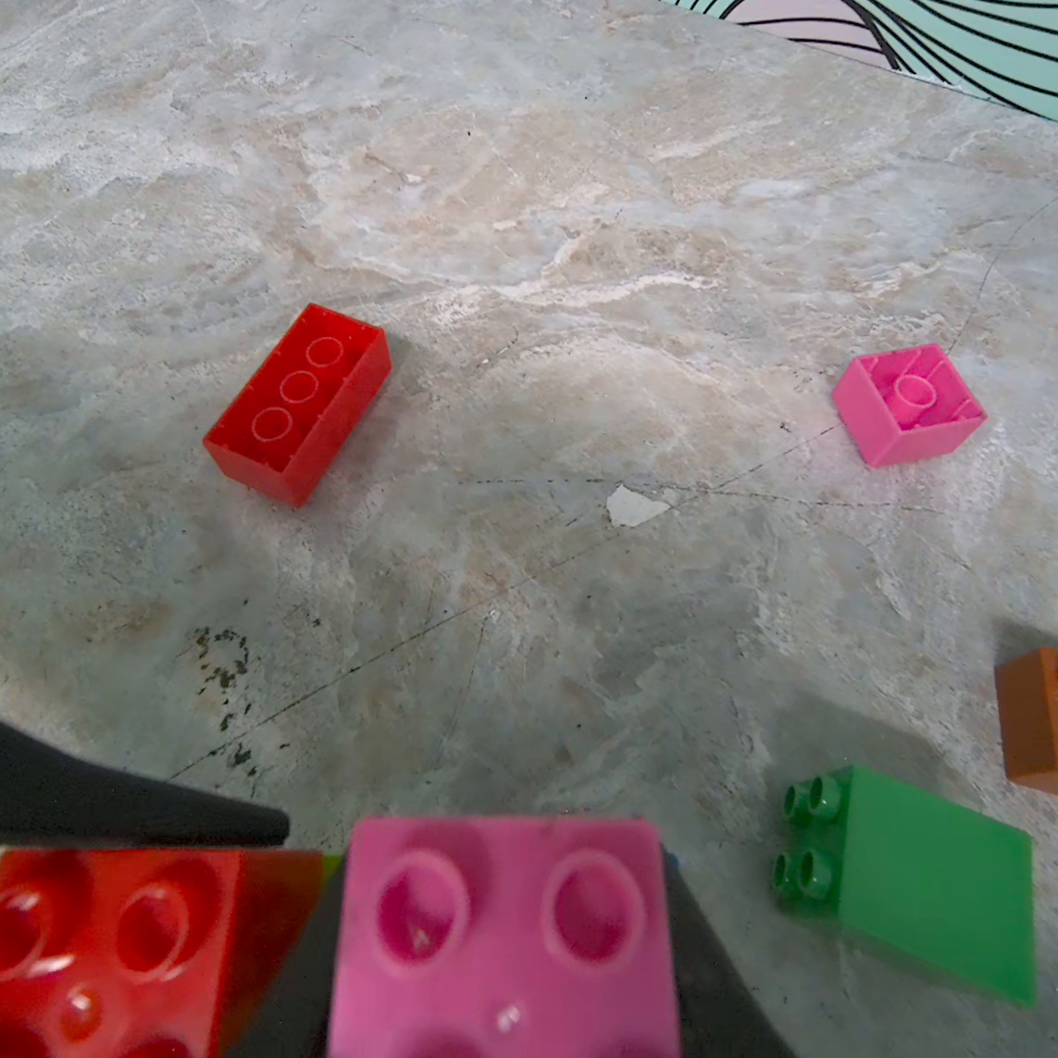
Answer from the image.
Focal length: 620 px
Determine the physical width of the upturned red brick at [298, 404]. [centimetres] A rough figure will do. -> 4
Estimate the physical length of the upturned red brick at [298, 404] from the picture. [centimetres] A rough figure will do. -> 7
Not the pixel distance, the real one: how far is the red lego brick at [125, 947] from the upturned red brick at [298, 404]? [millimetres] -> 157
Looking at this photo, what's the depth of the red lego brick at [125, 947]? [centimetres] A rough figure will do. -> 7
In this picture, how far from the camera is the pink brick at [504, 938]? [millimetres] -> 55
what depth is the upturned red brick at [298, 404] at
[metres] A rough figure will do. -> 0.21
